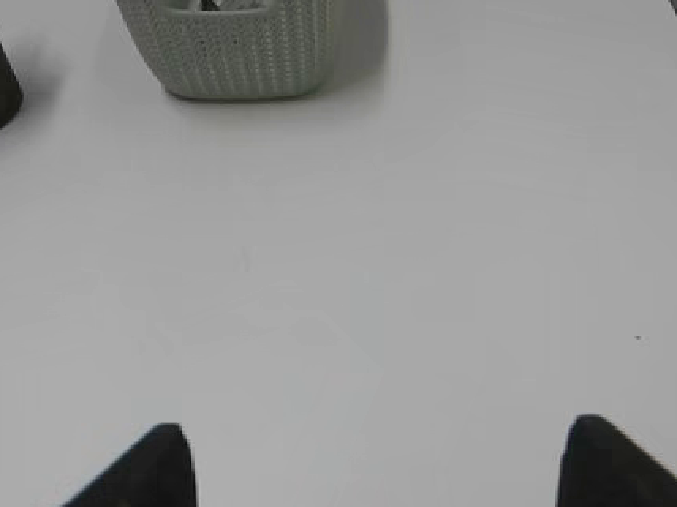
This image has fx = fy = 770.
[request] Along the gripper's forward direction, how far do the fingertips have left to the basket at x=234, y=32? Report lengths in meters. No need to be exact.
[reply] about 0.41 m
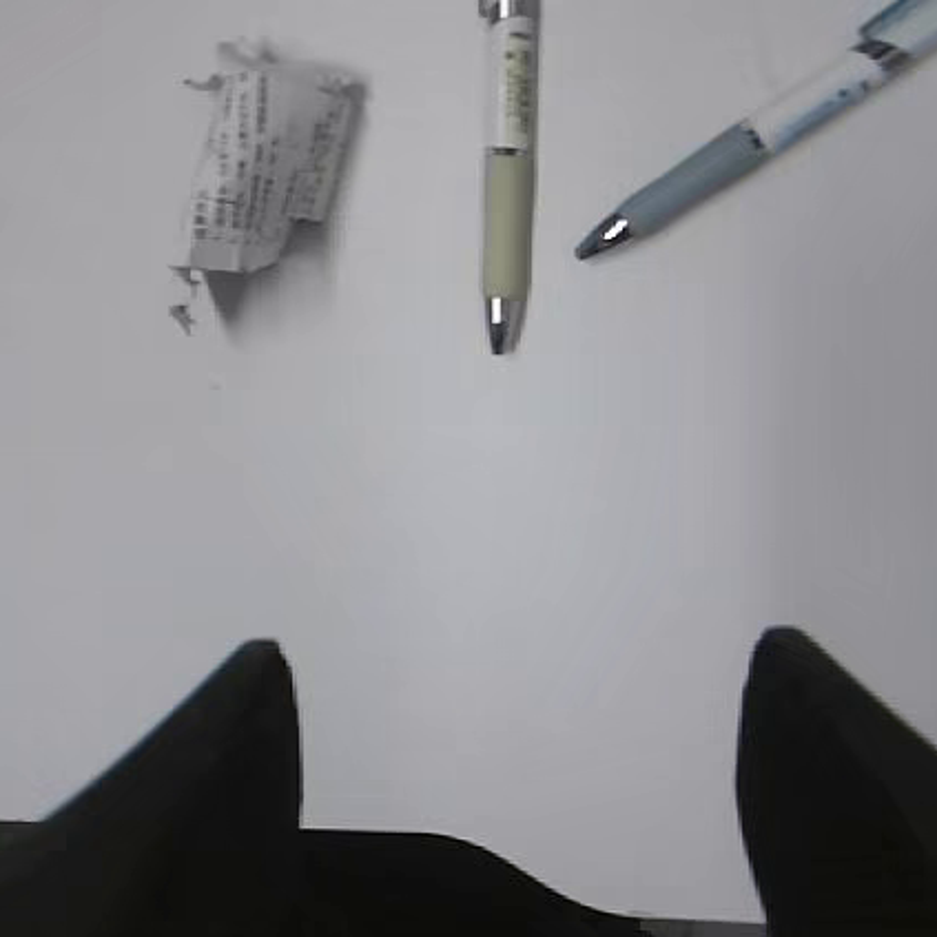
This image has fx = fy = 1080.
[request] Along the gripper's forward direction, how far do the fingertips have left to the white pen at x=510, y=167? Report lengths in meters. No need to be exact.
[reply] about 0.19 m
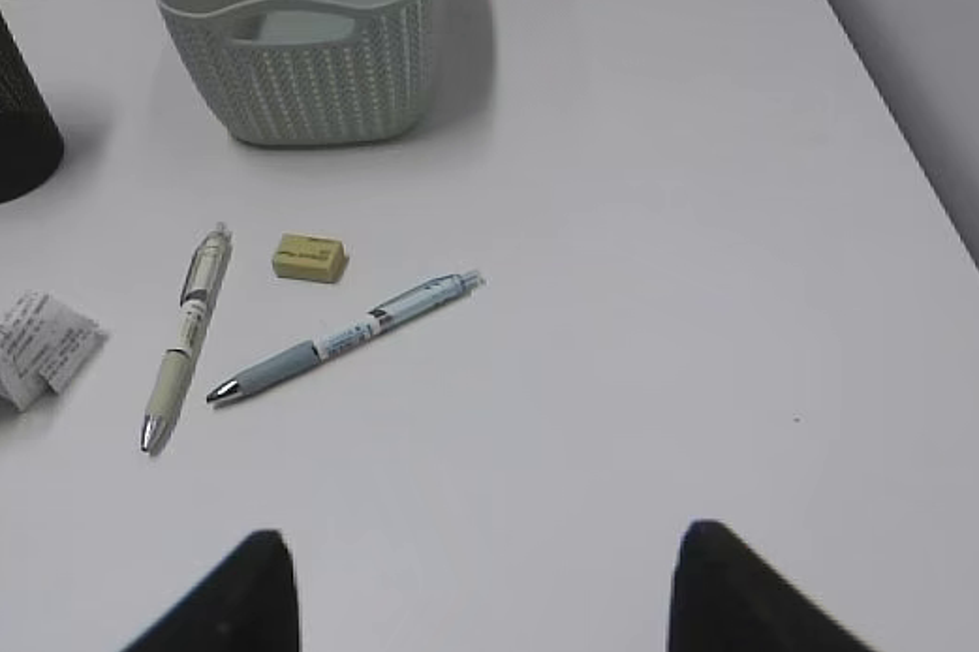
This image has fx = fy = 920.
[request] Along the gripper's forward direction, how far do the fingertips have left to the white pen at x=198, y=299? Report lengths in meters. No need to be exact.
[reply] about 0.34 m
